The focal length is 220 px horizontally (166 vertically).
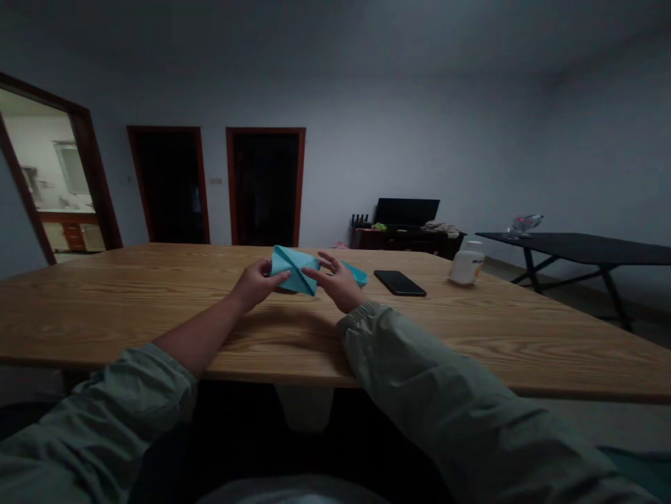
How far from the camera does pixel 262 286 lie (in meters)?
0.337

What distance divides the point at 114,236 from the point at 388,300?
118.43 inches

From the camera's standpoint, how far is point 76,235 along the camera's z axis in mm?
1901

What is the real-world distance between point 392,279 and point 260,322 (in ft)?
1.331

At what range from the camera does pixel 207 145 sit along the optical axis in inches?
82.83

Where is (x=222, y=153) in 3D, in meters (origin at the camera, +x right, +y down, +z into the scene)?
(-1.244, -1.444, 2.178)

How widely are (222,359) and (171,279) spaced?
368 mm

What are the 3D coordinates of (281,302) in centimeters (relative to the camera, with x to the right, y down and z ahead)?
(-11.5, 14.0, 44.7)

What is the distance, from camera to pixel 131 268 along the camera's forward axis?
1.790ft

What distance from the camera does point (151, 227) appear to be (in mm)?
2371

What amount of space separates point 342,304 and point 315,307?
0.305 ft

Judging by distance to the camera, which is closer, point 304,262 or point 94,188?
point 304,262

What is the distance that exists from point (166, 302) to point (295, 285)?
0.902 feet

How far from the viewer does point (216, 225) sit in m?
2.481

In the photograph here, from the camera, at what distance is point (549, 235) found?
181.6 centimetres

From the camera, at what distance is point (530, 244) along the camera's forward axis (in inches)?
73.91

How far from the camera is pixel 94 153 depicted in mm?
1567

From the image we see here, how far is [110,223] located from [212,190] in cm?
120.6

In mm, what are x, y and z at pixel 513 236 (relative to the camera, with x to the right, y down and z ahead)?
(1277, -154, 1961)
